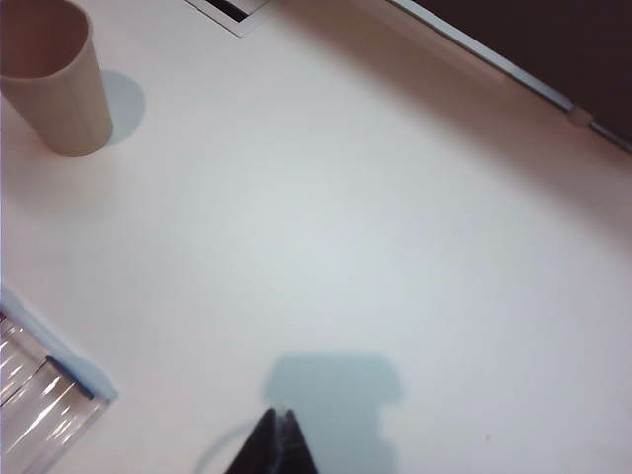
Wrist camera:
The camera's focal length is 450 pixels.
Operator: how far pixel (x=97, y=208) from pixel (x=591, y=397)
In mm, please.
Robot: 391 mm
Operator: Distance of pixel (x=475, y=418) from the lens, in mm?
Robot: 312 mm
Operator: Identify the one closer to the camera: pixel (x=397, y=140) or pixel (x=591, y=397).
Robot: pixel (x=591, y=397)
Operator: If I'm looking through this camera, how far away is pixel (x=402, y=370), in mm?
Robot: 319 mm
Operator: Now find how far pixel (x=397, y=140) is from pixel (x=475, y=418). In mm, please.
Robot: 236 mm
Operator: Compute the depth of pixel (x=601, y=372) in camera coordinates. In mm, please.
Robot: 340 mm
